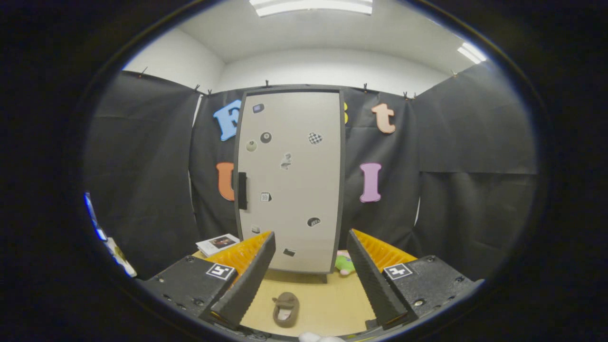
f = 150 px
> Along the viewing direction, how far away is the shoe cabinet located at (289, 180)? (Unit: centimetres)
48.6 cm
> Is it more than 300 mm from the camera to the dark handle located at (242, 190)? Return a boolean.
True
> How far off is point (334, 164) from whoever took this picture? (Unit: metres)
0.474 m
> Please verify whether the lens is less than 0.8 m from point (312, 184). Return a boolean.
True
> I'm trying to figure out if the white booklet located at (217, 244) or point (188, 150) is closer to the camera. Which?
The white booklet located at (217, 244)
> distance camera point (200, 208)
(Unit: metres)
0.997 m
